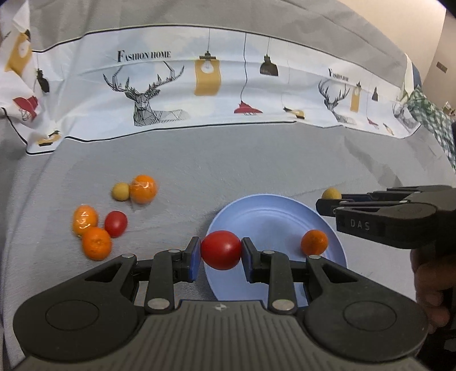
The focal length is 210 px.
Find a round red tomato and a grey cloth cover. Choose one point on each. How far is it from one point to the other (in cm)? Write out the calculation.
Round red tomato: pixel (221, 250), depth ≈ 13.9 cm
Grey cloth cover: pixel (228, 177), depth ≈ 35.0 cm
Difference across the image ≈ 6.3 cm
Depth difference = 35.0 - 13.9 = 21.1 cm
Distance = sqrt(difference across the image^2 + depth difference^2) = sqrt(6.3^2 + 21.1^2) = 22.0 cm
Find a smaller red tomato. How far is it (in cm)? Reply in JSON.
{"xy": [116, 223], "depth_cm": 23.3}
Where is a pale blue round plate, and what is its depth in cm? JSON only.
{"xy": [271, 211], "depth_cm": 30.7}
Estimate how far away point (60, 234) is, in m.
0.22
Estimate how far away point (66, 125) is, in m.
0.36
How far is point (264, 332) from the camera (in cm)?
4.8
